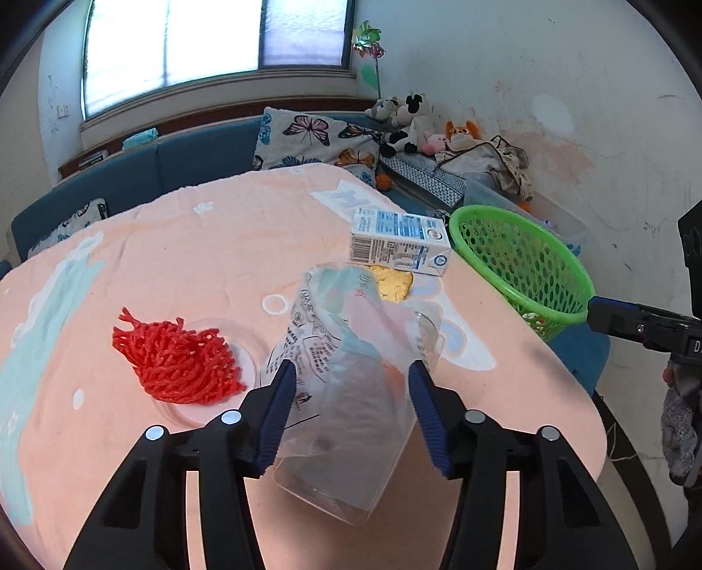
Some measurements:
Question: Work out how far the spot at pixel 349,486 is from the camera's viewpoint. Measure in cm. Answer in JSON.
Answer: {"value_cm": 10.8}

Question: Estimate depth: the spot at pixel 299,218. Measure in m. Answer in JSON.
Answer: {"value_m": 0.365}

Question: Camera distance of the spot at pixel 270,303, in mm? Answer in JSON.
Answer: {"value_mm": 245}

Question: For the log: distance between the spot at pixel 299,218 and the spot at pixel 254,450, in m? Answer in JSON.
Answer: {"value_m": 0.340}

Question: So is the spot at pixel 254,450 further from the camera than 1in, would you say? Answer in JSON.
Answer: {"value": true}

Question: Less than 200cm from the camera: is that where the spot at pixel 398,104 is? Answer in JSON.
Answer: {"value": true}

